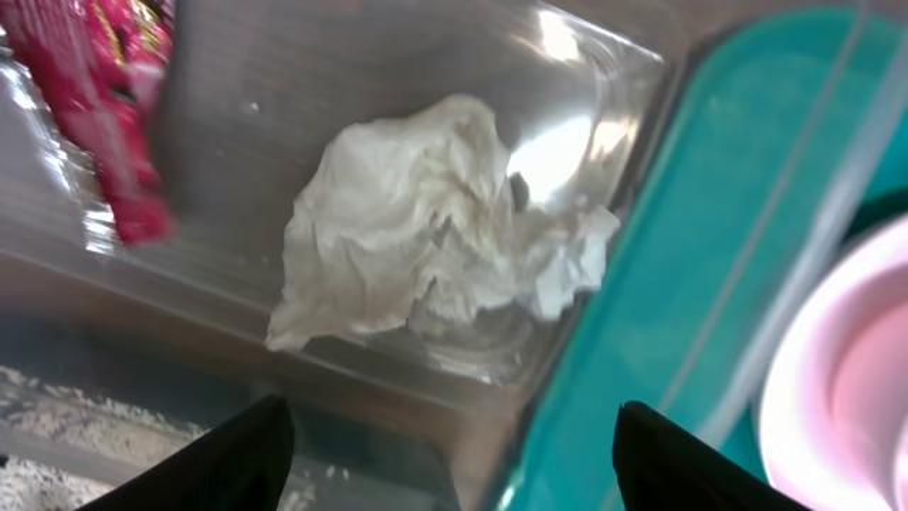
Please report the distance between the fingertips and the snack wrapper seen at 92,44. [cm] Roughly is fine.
My estimate: 17 cm.

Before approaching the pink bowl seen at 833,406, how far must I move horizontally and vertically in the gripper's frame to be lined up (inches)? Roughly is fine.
To center the pink bowl seen at 833,406 on the tool axis, the gripper moves 7 in to the right and 3 in down.

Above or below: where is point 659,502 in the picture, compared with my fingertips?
In the picture, point 659,502 is below the fingertips.

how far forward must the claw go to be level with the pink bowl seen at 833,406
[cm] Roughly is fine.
Around 9 cm forward.

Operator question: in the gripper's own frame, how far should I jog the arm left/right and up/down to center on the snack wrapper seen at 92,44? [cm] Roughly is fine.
Shift 12 cm to the left and 7 cm up.

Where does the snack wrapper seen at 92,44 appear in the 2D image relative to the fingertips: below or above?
The snack wrapper seen at 92,44 appears above the fingertips in the 2D image.

